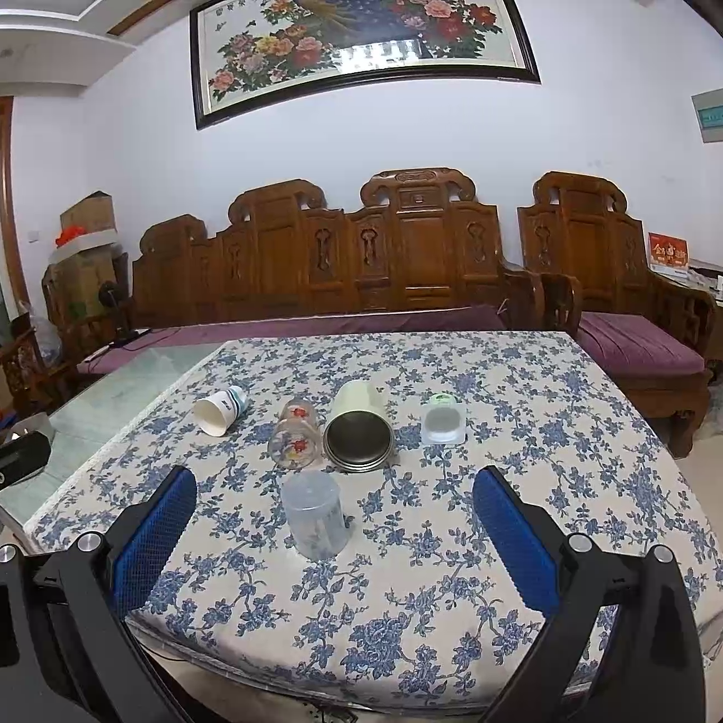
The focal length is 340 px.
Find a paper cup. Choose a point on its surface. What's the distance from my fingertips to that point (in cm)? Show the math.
Where the fingertips would meet: pixel (337, 469), depth ~ 12.9 cm
Paper cup: pixel (220, 409), depth ~ 53.1 cm
Ahead = object depth - fingertip depth = 53.1 - 12.9 = 40.2 cm
Right of the fingertips ~ -18.5 cm
Down from the fingertips ~ 2.0 cm
Total distance = sqrt(ahead**2 + right**2 + down**2) = sqrt(40.2**2 + (-18.5)**2 + 2.0**2) = 44.3 cm
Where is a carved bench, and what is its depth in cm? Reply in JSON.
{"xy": [392, 262], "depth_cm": 145.8}
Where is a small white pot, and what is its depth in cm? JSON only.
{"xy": [442, 424], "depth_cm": 45.3}
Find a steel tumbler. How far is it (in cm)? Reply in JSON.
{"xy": [357, 429], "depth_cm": 45.6}
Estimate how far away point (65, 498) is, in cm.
40.8
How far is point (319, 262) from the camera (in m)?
1.55
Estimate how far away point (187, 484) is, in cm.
10.5
